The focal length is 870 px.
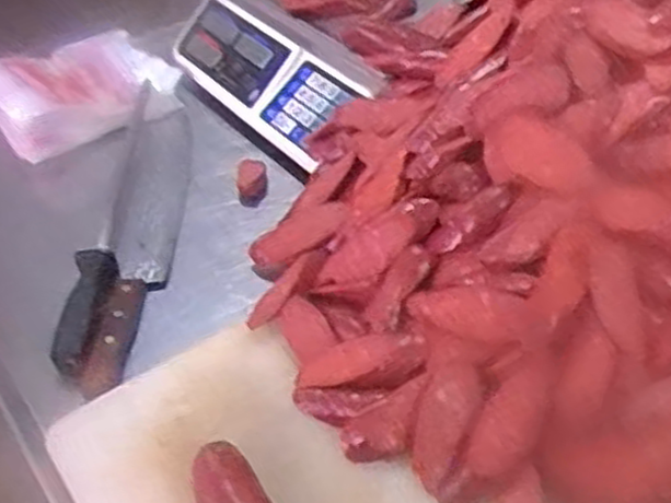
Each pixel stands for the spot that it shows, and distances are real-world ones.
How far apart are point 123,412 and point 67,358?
0.087 metres

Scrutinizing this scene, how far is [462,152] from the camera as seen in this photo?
2.214ft

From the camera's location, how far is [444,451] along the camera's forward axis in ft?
1.865

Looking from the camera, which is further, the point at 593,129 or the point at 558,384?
the point at 593,129

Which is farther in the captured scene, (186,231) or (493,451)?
(186,231)

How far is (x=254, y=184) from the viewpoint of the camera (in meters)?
0.868

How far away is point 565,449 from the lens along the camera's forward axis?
1.802ft

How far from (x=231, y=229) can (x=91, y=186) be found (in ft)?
0.586

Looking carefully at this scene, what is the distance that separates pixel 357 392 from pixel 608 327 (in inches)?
6.92

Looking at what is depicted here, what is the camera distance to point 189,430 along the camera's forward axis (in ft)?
2.072

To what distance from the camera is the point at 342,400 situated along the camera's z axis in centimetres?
61.3

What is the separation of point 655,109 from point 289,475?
364 mm

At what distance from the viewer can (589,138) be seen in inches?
24.47

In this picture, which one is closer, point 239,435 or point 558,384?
point 558,384

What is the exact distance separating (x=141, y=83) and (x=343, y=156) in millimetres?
297

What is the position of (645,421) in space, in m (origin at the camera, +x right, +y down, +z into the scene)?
(0.197, 0.108, 0.548)

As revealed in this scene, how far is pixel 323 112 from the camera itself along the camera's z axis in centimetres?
88.2

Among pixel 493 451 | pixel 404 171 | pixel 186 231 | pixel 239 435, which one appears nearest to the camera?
pixel 493 451

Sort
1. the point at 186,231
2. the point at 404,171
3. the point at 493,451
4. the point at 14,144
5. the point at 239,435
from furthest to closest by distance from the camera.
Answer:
the point at 14,144, the point at 186,231, the point at 404,171, the point at 239,435, the point at 493,451

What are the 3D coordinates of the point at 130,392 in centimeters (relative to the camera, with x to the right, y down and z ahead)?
(-15.2, 10.5, 65.4)

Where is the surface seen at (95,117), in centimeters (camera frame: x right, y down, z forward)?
(-25.7, -14.4, 94.5)

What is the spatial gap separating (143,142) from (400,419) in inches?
18.95

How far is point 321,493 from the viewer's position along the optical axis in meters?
0.572
